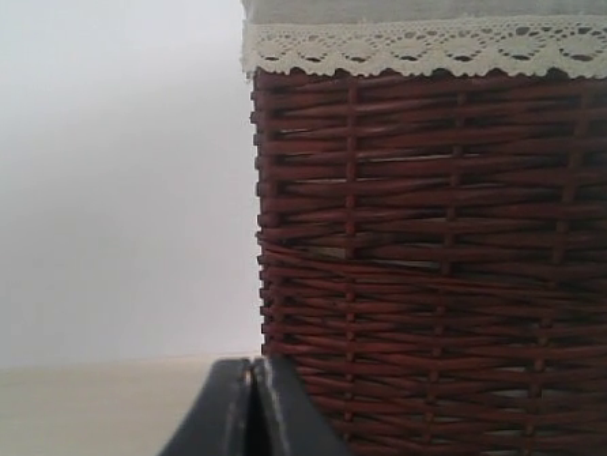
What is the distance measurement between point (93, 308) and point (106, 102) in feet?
0.685

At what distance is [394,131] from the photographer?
232 mm

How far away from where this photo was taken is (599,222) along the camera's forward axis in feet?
0.742

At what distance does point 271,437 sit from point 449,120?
6.32 inches

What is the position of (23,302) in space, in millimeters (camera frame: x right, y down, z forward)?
(-280, 75, 653)

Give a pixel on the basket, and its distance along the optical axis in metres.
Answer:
[468,315], 0.244 metres

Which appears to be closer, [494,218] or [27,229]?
[494,218]

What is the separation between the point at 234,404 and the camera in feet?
0.314

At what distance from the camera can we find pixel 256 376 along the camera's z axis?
106 millimetres

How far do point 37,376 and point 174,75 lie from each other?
329 millimetres

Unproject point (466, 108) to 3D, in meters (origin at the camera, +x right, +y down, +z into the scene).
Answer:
(0.052, -0.039, 0.224)

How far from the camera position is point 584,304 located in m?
0.234

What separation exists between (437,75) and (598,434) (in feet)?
0.455

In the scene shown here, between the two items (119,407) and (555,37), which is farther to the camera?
(119,407)

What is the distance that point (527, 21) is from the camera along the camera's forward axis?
8.30 inches

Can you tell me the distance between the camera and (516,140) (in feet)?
0.733

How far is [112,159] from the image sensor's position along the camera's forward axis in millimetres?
623
